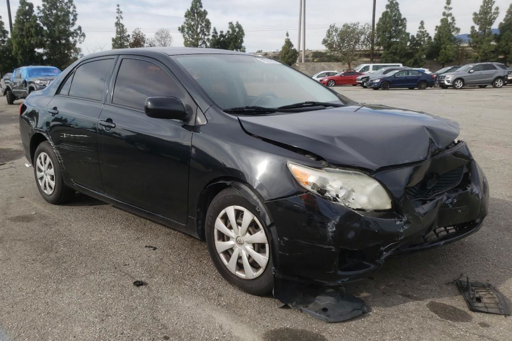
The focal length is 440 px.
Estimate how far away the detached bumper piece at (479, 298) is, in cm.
276.2
